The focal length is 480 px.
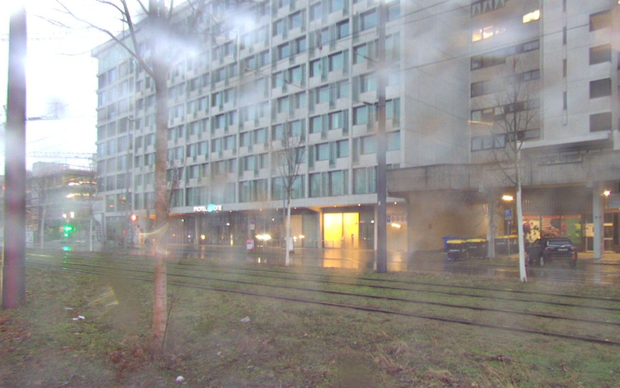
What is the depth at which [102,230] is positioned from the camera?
7951cm

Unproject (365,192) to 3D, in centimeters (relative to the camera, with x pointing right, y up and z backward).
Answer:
(513, 10, -4331)

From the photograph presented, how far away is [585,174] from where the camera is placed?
29573mm

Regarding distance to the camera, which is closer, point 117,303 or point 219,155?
point 117,303

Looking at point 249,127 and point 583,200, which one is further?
point 249,127

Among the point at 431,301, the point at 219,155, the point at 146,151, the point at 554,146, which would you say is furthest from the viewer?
the point at 146,151

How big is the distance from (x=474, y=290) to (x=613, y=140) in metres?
31.0

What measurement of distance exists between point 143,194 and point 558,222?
57159 millimetres

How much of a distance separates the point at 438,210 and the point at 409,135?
24.8 ft

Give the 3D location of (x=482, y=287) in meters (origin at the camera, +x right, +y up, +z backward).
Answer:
(4.42, -2.32, -11.89)

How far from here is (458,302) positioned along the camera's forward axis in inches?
362

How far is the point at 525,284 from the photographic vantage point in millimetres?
12883

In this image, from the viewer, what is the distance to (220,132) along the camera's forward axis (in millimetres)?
59931

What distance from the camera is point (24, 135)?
8.97m

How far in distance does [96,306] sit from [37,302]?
4.28 feet

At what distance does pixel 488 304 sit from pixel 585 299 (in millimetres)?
2439

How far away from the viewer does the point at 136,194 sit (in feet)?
244

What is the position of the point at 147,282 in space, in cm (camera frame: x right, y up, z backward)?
(-445, -238, -1333)

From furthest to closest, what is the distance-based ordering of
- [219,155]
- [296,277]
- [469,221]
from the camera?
[219,155] → [469,221] → [296,277]

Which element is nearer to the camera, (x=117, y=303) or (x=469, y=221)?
(x=117, y=303)

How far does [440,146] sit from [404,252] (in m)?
10.9

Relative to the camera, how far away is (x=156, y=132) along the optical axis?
7075cm

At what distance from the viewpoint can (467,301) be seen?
30.5 feet
